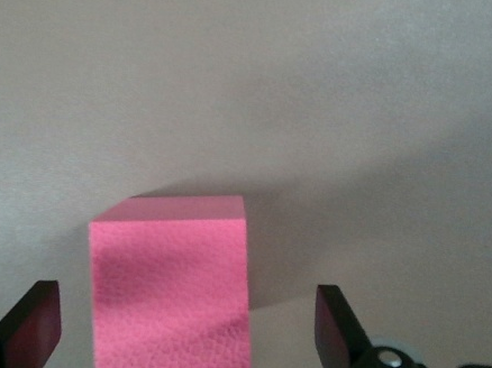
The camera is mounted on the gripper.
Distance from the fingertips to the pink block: 0.01 metres.
